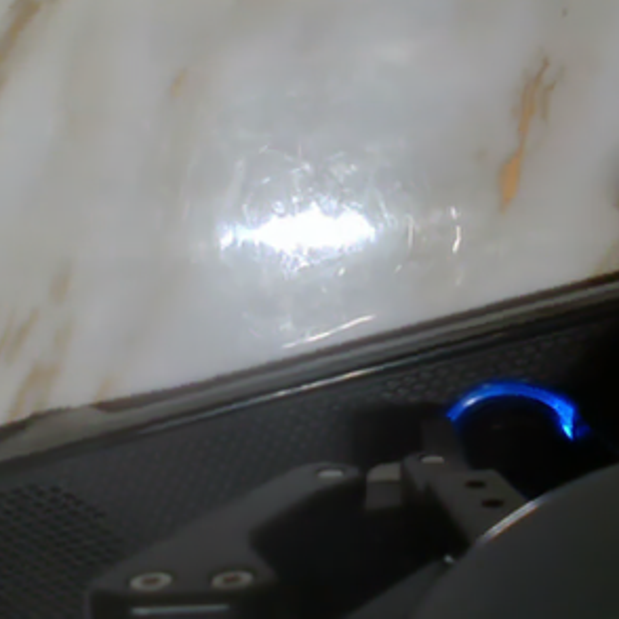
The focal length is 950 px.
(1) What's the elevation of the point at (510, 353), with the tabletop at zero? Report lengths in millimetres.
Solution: 73 millimeters
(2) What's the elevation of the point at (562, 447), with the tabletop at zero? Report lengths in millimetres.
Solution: 72 millimeters
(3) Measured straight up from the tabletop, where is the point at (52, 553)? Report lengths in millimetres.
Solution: 70 millimeters
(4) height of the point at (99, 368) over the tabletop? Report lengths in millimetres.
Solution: 0 millimeters
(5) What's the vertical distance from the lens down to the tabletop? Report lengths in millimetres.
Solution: 275 millimeters
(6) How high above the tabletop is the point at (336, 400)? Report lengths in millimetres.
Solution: 74 millimeters
